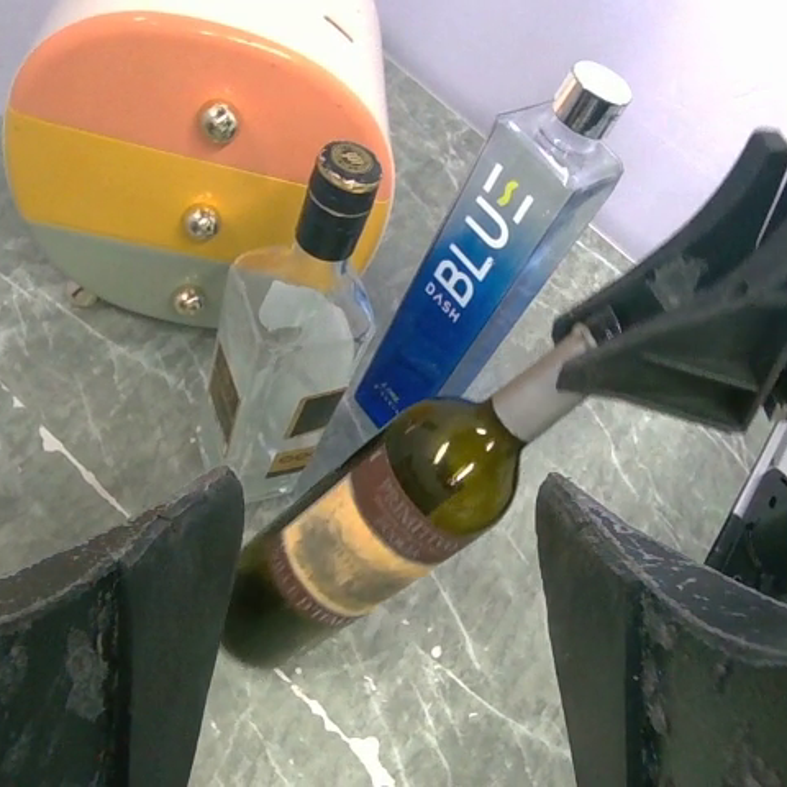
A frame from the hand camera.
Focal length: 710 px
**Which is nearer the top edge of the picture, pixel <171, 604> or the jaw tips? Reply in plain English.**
The jaw tips are nearer the top of the picture than pixel <171, 604>.

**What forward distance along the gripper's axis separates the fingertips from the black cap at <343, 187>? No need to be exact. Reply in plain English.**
The approach depth from the fingertips to the black cap at <343, 187> is about 7 in.

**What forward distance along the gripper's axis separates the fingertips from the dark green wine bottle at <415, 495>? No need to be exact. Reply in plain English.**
The approach depth from the fingertips to the dark green wine bottle at <415, 495> is about 4 in.

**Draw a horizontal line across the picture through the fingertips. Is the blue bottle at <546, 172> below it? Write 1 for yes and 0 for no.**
0.

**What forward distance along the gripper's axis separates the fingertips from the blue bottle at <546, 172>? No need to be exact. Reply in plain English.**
The approach depth from the fingertips to the blue bottle at <546, 172> is about 9 in.

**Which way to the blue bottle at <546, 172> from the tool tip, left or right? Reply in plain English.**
In this image, the blue bottle at <546, 172> sits on the gripper's right.

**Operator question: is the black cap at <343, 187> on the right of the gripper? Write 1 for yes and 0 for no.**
0

